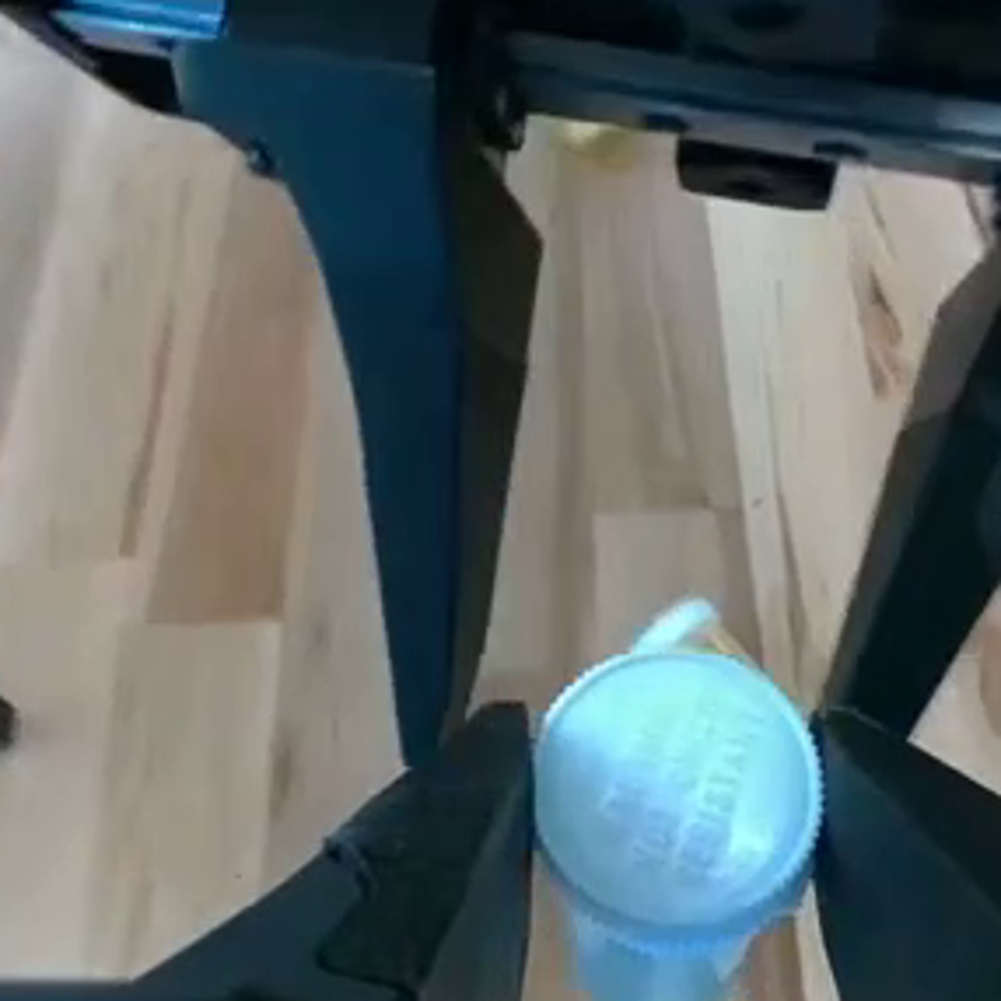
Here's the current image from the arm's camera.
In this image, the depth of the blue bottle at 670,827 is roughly 4 inches.
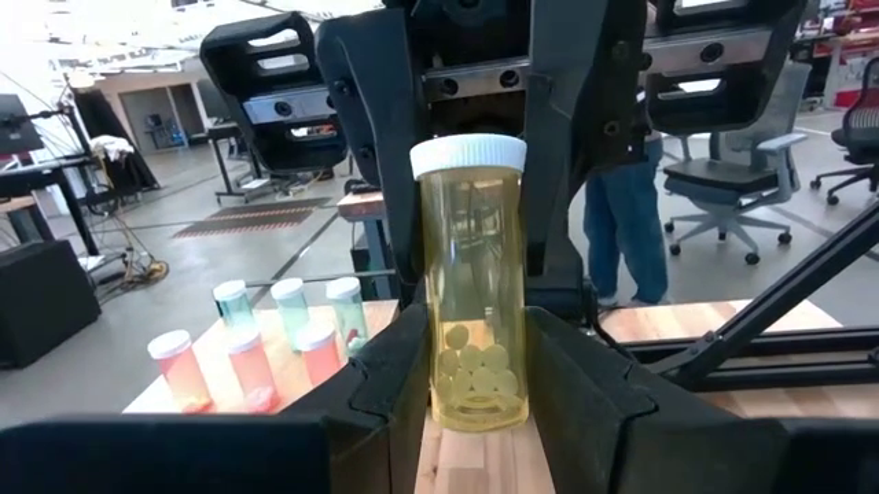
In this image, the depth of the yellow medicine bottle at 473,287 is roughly 4 inches.
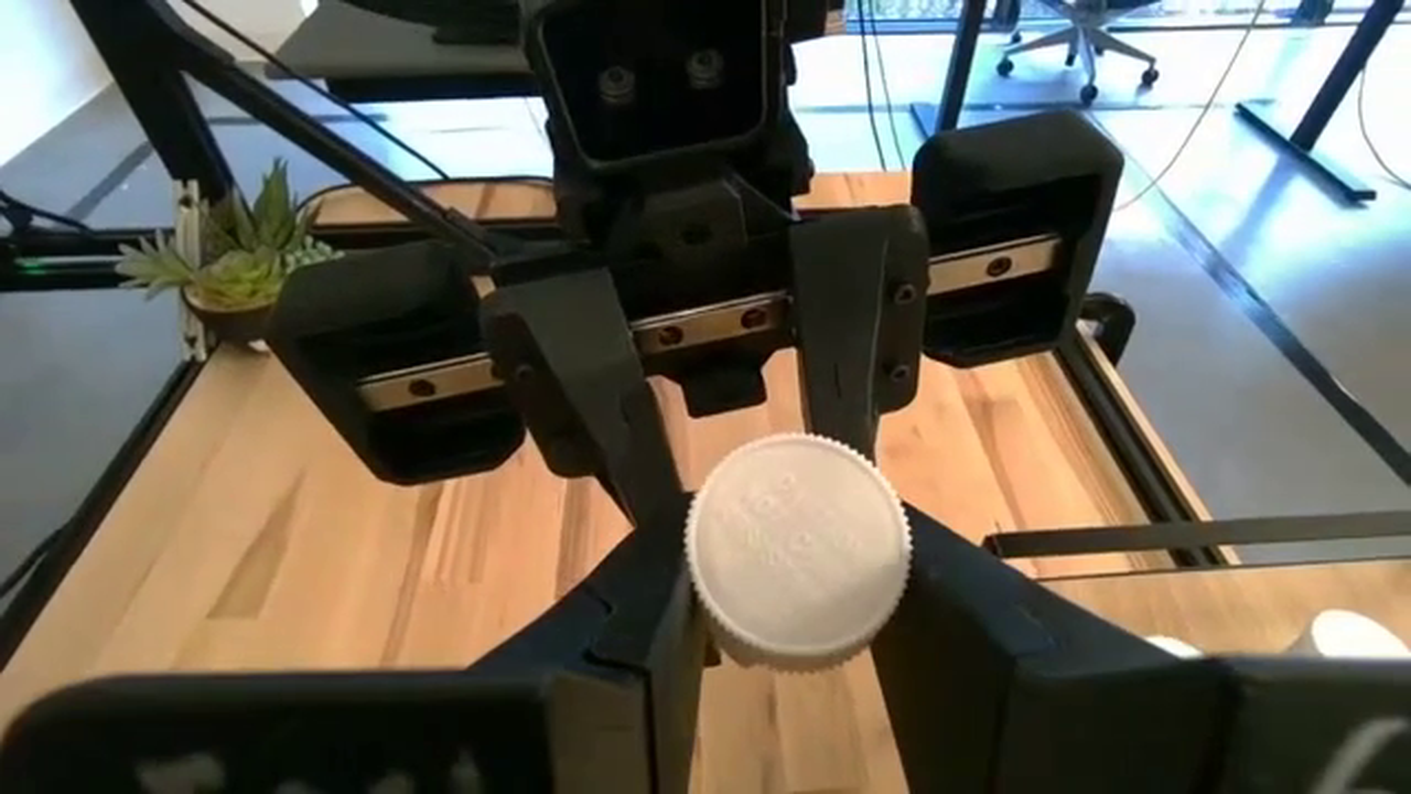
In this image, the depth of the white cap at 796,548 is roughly 3 inches.
